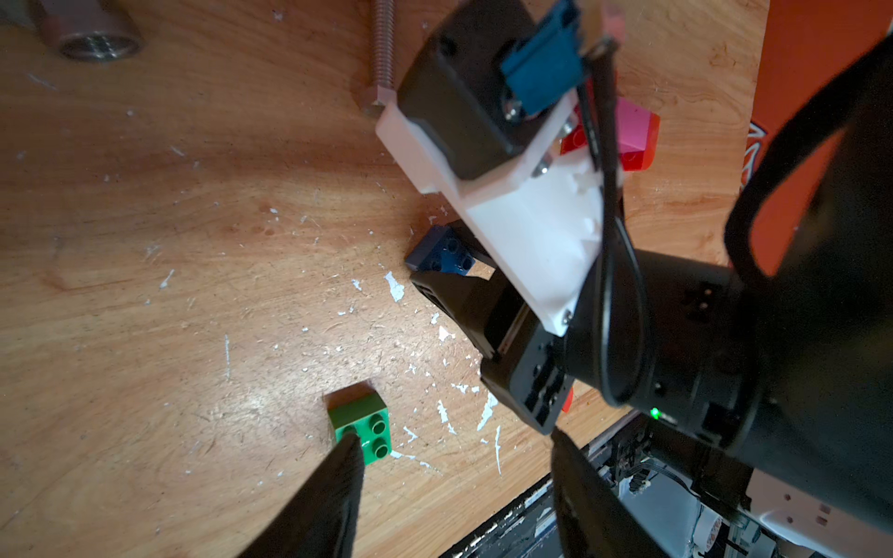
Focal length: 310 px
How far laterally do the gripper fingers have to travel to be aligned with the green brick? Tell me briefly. Close to 5.3 cm to the left.
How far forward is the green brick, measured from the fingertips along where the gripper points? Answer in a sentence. The green brick is 6.7 cm ahead.
